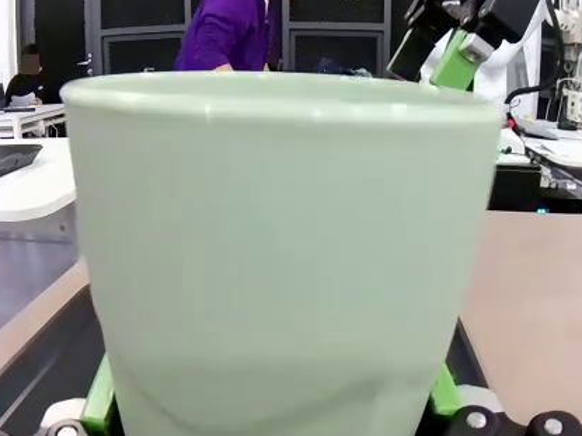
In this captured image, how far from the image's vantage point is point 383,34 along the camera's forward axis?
421.1cm

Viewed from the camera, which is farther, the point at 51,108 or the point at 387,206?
the point at 51,108

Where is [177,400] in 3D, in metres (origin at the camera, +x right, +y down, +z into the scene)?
(-0.019, 0.031, 0.082)

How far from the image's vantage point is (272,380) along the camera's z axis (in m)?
0.077

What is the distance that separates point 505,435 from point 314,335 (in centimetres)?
5.7

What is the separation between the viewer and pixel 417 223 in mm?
71

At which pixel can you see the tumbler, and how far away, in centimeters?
(279, 281), 7.0 centimeters

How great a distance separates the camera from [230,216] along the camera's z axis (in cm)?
6.6

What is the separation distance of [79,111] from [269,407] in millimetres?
55

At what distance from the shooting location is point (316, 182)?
0.064 m

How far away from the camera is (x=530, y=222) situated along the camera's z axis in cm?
55.3

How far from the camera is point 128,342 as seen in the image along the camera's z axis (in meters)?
0.082

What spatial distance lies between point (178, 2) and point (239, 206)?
4717 millimetres

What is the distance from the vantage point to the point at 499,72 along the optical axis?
1.539 m

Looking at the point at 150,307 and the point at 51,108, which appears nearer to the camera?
the point at 150,307

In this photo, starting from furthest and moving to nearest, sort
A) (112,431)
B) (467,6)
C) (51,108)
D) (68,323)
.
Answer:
1. (51,108)
2. (68,323)
3. (467,6)
4. (112,431)

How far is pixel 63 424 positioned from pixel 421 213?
8.5cm

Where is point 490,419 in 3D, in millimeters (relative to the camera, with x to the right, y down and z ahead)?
(43, 44, 98)
